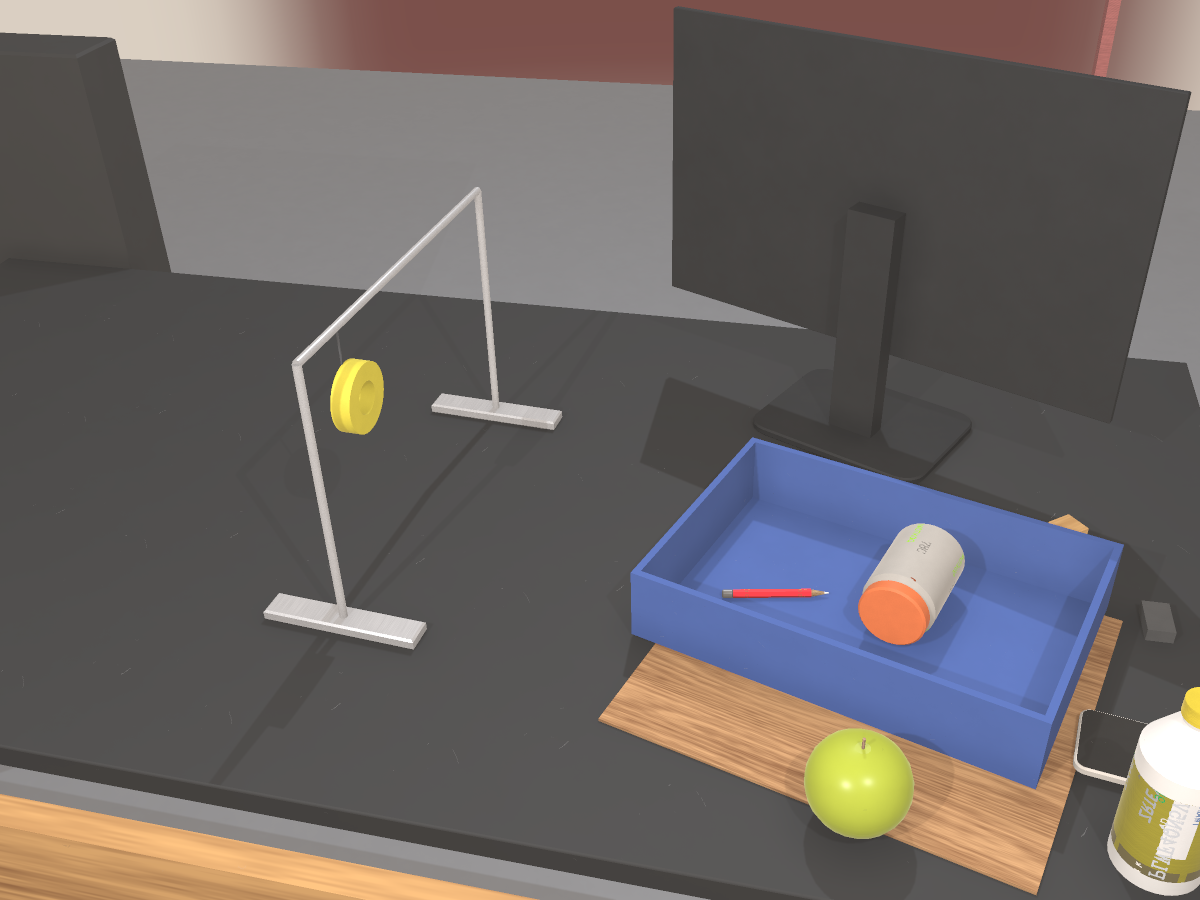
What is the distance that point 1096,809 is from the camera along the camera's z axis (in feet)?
3.238

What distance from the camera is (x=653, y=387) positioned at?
1556 mm

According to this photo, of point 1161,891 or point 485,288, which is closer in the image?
point 1161,891

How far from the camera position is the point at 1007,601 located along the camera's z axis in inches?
46.86

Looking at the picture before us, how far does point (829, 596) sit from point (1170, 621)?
31.4 cm

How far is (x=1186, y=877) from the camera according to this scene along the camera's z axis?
2.977 ft

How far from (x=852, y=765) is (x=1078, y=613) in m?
0.369

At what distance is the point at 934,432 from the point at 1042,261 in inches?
10.74

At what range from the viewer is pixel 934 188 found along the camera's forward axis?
4.142 feet

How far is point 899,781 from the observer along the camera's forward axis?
930 millimetres

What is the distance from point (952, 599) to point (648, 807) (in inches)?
15.29

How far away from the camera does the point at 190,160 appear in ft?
15.947

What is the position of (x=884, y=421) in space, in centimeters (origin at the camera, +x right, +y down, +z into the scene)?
(33.7, -3.4, 145.7)

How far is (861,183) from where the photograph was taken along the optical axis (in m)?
1.313

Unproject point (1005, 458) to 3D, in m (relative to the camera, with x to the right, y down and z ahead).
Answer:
(0.463, 0.010, 1.403)

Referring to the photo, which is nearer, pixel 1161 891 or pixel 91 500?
pixel 1161 891

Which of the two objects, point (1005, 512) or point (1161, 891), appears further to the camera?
point (1005, 512)

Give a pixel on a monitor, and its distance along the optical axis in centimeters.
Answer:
(915, 221), 129.3 centimeters
